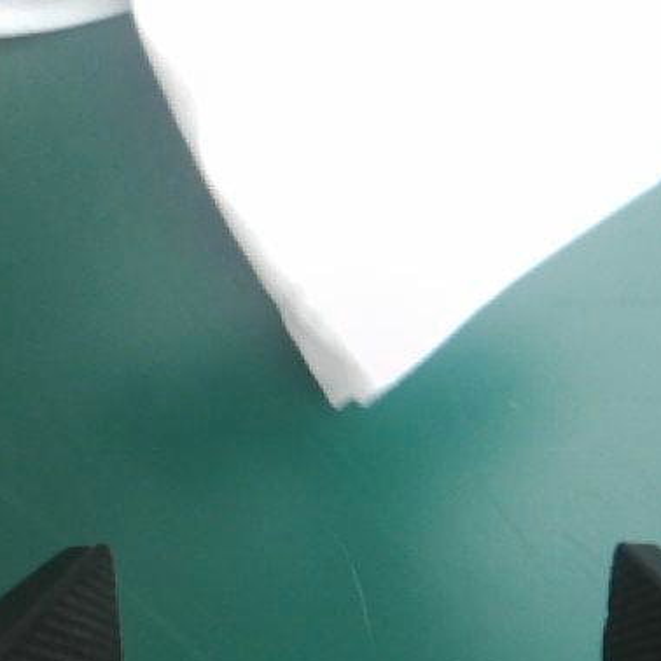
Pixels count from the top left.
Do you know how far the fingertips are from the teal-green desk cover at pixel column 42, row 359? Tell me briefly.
Something like 9.3 cm.
